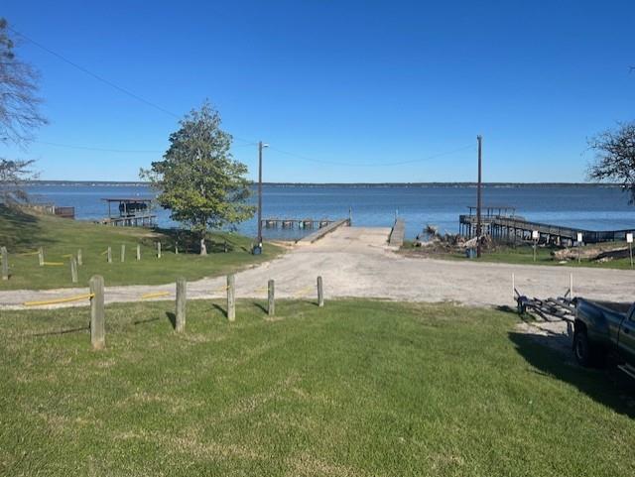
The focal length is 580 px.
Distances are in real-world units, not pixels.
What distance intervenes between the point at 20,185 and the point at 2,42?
5.89 m

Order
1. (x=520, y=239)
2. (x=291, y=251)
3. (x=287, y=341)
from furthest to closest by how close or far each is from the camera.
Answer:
1. (x=520, y=239)
2. (x=291, y=251)
3. (x=287, y=341)

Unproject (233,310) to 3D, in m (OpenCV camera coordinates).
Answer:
(-1.71, 1.48, 11.77)

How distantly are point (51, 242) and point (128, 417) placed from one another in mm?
30089

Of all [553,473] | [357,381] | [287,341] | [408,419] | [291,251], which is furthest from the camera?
[291,251]

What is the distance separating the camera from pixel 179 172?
33.8 m

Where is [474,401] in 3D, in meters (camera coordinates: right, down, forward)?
(1.94, 2.01, 7.12)

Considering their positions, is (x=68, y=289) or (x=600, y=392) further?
(x=68, y=289)

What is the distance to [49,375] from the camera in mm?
7016

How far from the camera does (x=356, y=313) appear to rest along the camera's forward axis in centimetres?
1384

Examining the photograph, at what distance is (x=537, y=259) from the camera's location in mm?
35531

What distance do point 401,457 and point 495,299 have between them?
14.6m

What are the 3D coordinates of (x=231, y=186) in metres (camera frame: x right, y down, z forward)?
(-5.17, -3.11, 34.69)

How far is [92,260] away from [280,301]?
14925mm

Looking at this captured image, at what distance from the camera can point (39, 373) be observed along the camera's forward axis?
7047 mm

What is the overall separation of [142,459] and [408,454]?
241 cm

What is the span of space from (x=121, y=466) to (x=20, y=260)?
77.5 ft

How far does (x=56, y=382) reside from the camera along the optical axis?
6801mm

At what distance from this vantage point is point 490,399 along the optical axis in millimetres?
7258

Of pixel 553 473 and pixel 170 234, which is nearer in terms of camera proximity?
pixel 553 473

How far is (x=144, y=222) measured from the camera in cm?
7800

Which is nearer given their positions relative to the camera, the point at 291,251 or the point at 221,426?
the point at 221,426

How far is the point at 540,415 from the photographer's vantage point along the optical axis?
22.2 ft
